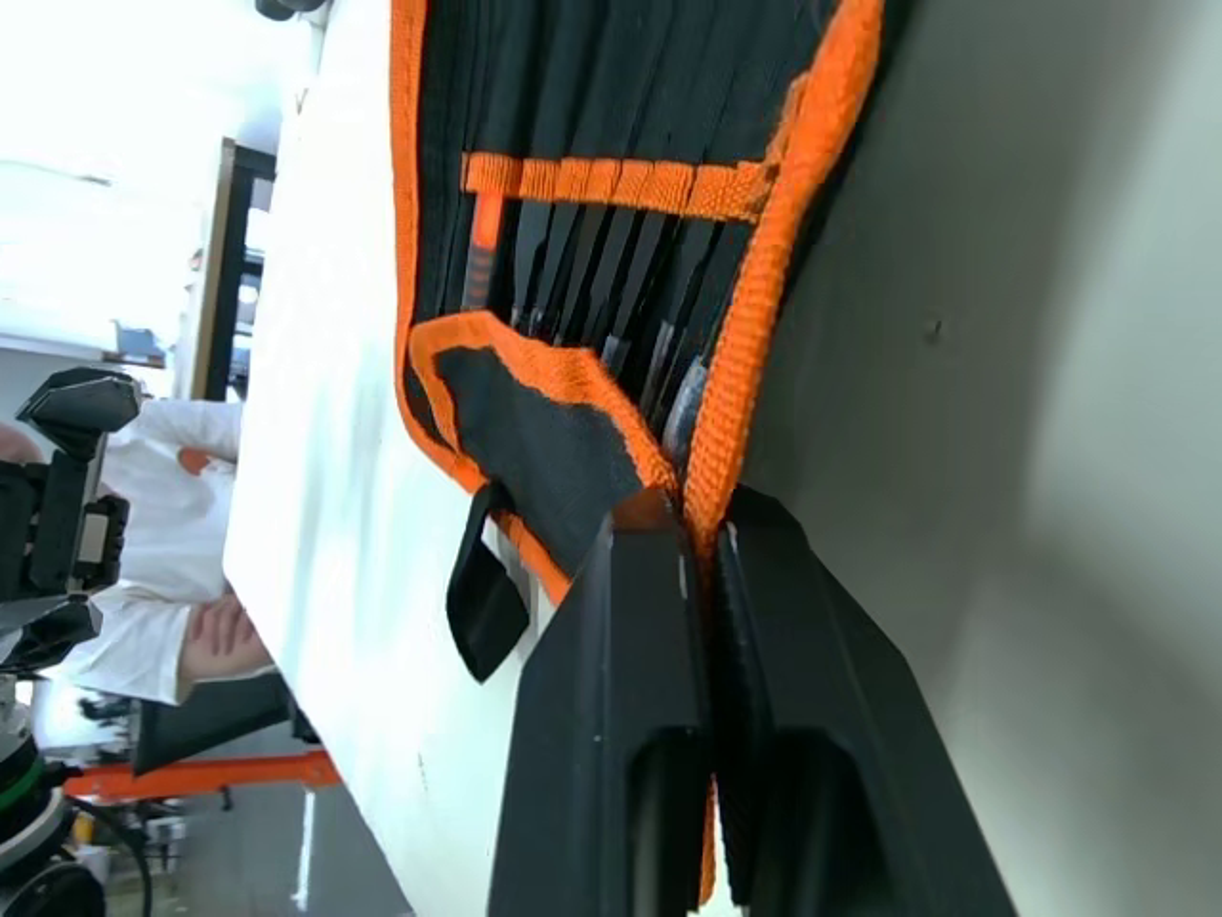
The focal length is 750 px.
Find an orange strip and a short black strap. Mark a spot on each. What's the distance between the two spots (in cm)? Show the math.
Orange strip: at (711, 191), depth ≈ 11.9 cm
Short black strap: at (485, 610), depth ≈ 19.6 cm
Gap across the image ≈ 9.6 cm
Depth gap = 19.6 - 11.9 = 7.7 cm
Straight-line distance = √(gap across the image² + depth gap²) = √(9.6² + 7.7²) = 12.3 cm
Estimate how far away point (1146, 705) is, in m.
0.080
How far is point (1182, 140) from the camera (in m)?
0.081
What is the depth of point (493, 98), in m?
0.190
